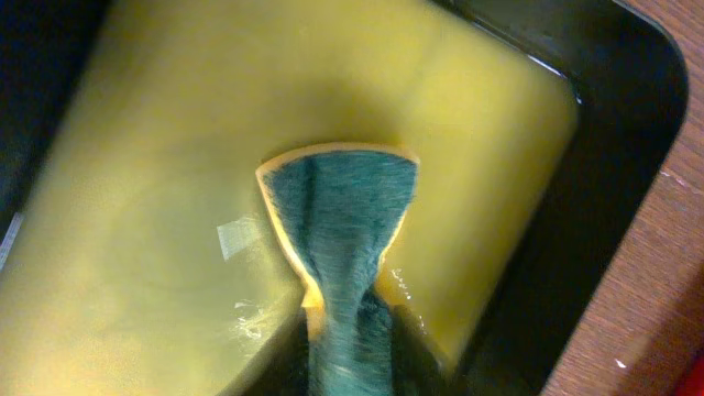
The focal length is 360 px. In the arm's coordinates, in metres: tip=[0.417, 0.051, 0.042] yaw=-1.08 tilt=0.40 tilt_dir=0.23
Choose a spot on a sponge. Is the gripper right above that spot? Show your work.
Sponge: pixel (338, 186)
Where the gripper would land: (344, 300)
Error right in the image: about -0.001 m
Error up in the image: about 0.036 m
Image right, in the arm's axes = (cos(yaw), sin(yaw)) = (cos(-1.08), sin(-1.08)) = (0.471, -0.882)
Image up, in the arm's axes = (-sin(yaw), cos(yaw)) = (0.882, 0.471)
Move = error right * image right + error up * image up = -0.001 * (0.471, -0.882) + 0.036 * (0.882, 0.471) = (0.031, 0.018) m
Goal = tip + move = (0.417, 0.051) + (0.031, 0.018) = (0.448, 0.069) m
Length of the move = sqrt(0.031^2 + 0.018^2) = 0.036 m
Lined up (within 0.02 m)? 0.036 >= 0.02, so no
